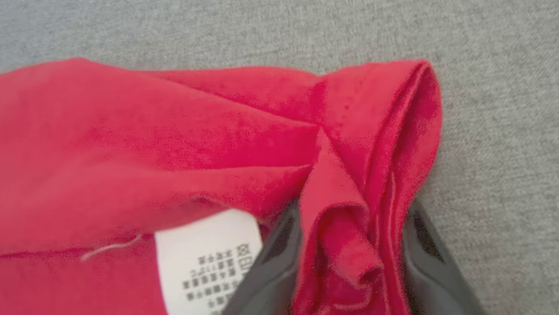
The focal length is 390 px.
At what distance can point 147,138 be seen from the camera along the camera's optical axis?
0.434ft

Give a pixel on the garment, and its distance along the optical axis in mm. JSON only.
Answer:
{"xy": [60, 153], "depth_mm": 142}

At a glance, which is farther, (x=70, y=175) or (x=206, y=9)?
(x=206, y=9)

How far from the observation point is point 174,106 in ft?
0.434

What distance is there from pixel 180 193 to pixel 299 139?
3.6 centimetres

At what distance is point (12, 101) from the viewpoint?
0.157 meters

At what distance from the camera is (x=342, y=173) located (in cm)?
9.8

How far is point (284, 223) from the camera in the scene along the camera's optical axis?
9.8 cm

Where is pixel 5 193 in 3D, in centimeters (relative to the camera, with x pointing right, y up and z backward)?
(-8.6, -1.2, -14.0)

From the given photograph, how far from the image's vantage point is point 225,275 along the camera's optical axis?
0.332ft

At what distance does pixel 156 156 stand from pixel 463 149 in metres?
0.092

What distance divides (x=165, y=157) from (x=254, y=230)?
0.041 m

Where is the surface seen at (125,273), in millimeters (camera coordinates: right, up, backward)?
(-44, -34, -120)

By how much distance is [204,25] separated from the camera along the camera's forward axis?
0.561 feet

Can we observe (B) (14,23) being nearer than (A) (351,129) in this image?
No

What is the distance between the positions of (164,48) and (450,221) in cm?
13.1

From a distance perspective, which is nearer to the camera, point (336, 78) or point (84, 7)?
point (336, 78)

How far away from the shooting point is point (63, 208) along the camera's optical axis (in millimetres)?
126
